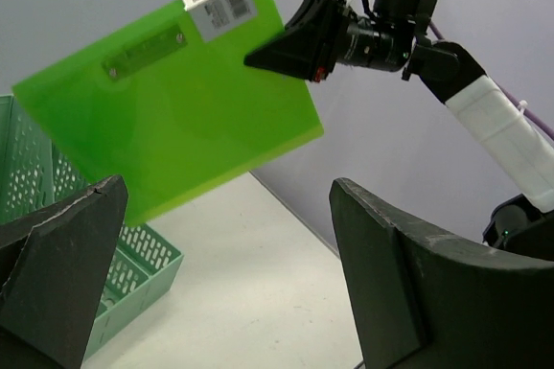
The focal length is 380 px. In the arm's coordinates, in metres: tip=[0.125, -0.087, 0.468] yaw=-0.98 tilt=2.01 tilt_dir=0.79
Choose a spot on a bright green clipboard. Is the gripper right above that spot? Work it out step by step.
Bright green clipboard: pixel (158, 105)
Going straight down, the gripper lands: below the picture
Offset right in the picture ≈ -0.065 m
Offset up in the picture ≈ 0.304 m
Picture right, in the arm's axes = (cos(yaw), sin(yaw)) = (cos(-0.98), sin(-0.98)) = (0.557, -0.830)
Picture up, in the arm's axes = (-sin(yaw), cos(yaw)) = (0.830, 0.557)
Move = offset right × picture right + offset up × picture up = -0.065 × (0.557, -0.830) + 0.304 × (0.830, 0.557) = (0.216, 0.223) m
New position = tip + move = (0.125, -0.087) + (0.216, 0.223) = (0.341, 0.136) m
Distance to move = √(0.216² + 0.223²) = 0.310 m
Lined up (within 0.02 m)? 0.310 ≥ 0.02, so no
